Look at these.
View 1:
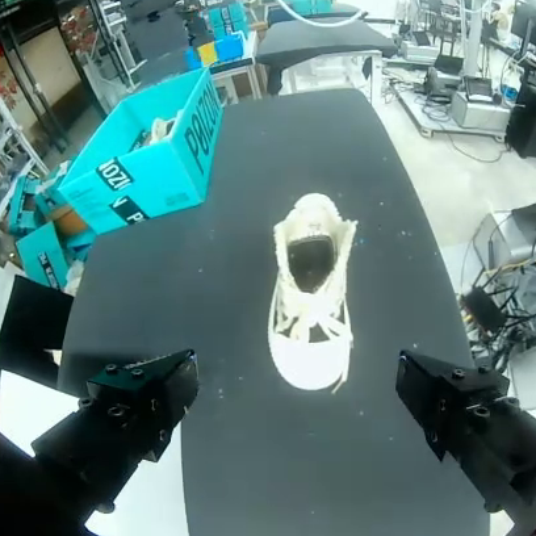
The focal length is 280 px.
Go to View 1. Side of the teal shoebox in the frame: left.
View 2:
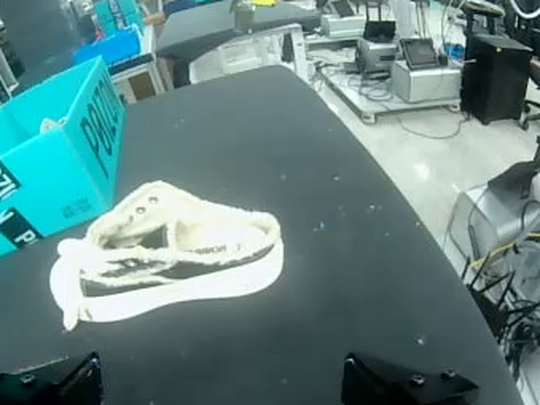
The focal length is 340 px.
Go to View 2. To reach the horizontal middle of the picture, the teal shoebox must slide right.
